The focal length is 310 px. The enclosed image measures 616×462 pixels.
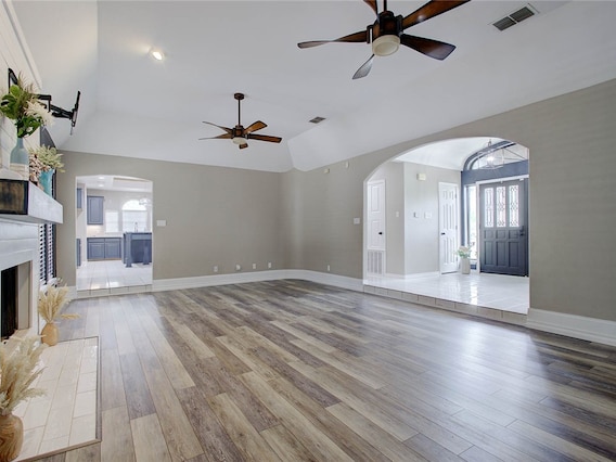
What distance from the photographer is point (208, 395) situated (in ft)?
7.47

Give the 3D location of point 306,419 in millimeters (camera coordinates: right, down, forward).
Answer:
(-15, 1211, 1990)

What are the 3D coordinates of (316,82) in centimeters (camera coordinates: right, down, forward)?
(10, -208, 434)

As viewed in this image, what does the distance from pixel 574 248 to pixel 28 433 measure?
519 cm

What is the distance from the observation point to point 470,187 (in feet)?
27.3

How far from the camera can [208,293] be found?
19.7 feet

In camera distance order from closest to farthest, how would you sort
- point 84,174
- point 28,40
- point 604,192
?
point 28,40 < point 604,192 < point 84,174

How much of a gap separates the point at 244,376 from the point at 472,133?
4.36m

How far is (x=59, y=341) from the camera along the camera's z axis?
134 inches

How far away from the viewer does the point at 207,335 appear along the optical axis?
3.59 meters

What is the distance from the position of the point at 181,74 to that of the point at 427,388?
176 inches

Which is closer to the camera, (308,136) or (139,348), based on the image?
(139,348)

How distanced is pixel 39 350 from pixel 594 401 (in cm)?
364

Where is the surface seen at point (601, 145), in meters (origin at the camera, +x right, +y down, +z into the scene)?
(3.16, -0.92, 3.48)

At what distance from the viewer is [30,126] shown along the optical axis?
217 centimetres

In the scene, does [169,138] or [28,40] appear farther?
[169,138]

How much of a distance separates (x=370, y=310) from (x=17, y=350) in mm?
4036

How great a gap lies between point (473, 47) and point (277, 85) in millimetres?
2455

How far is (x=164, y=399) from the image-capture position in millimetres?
2209

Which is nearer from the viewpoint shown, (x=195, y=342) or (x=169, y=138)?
(x=195, y=342)

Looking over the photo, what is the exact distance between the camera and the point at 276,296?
5.75 m

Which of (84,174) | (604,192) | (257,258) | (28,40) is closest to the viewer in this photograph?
(28,40)

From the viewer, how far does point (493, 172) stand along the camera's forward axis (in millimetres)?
7867
